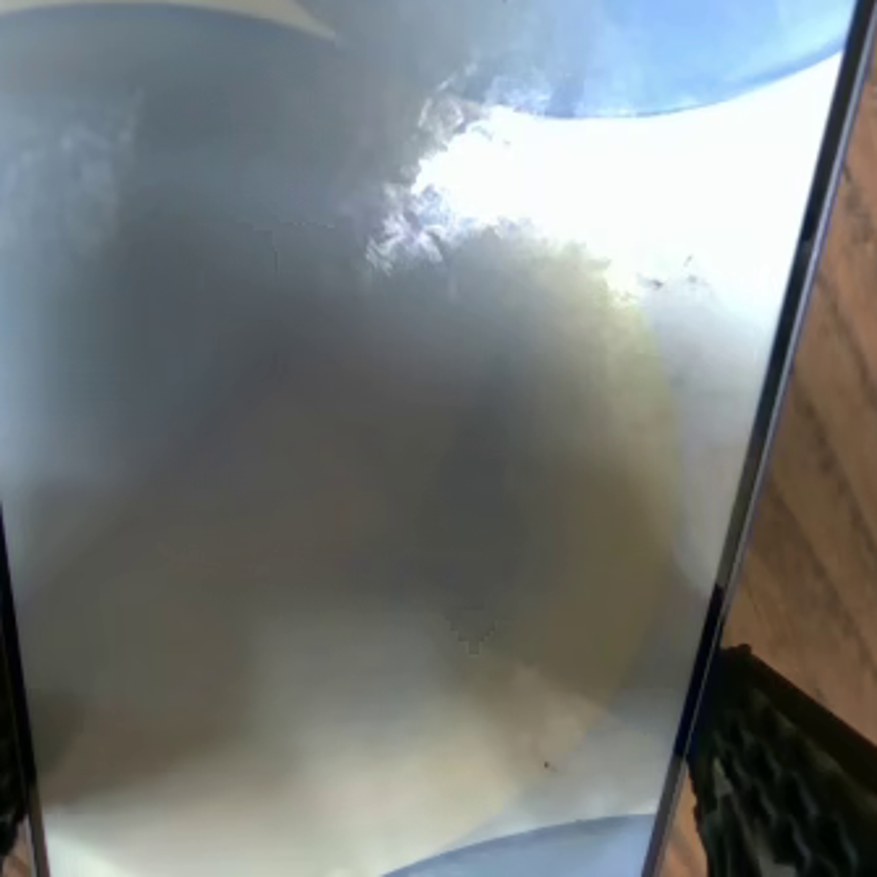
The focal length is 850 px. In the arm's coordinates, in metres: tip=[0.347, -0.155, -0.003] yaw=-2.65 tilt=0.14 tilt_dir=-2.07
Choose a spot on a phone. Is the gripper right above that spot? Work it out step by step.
Phone: pixel (391, 184)
Going straight down, the gripper lands at: (328, 704)
Offset right in the image ≈ 0.004 m
Offset up in the image ≈ 0.057 m
Image right, in the arm's axes = (cos(yaw), sin(yaw)) = (cos(-2.65), sin(-2.65)) = (-0.882, -0.472)
Image up, in the arm's axes = (-sin(yaw), cos(yaw)) = (0.472, -0.882)
Move = offset right * image right + offset up * image up = 0.004 * (-0.882, -0.472) + 0.057 * (0.472, -0.882) = (0.023, -0.052) m
New position = tip + move = (0.347, -0.155) + (0.023, -0.052) = (0.370, -0.207) m
Distance to move = sqrt(0.023^2 + (-0.052)^2) = 0.057 m
Lined up (within 0.02 m)? 0.057 >= 0.02, so no
